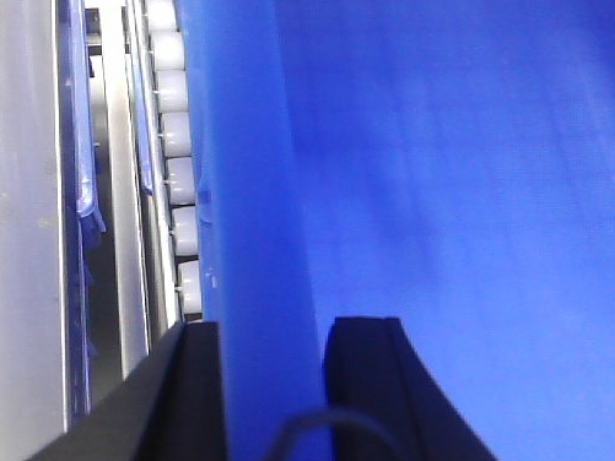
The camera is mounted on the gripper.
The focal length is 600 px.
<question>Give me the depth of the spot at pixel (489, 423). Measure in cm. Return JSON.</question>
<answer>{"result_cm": 27}</answer>
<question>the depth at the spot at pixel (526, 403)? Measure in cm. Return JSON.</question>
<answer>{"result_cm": 28}</answer>
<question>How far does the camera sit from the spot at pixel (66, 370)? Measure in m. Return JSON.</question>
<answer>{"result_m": 0.30}</answer>
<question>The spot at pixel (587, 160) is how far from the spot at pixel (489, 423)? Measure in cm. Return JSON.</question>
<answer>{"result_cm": 14}</answer>
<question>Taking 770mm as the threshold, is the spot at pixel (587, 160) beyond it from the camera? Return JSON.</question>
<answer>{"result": false}</answer>
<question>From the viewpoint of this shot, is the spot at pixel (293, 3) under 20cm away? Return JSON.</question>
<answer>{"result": false}</answer>
